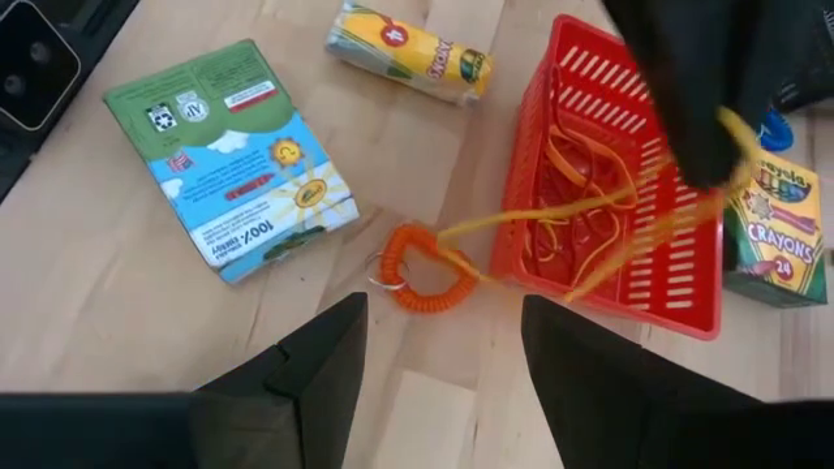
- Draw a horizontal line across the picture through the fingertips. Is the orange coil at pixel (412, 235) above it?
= yes
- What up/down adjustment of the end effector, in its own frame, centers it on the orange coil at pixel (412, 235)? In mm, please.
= 24 down
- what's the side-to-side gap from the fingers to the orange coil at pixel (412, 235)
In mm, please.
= 11 left
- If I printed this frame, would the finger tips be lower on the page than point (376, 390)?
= no
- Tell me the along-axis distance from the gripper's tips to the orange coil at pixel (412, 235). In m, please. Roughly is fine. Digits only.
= 0.12
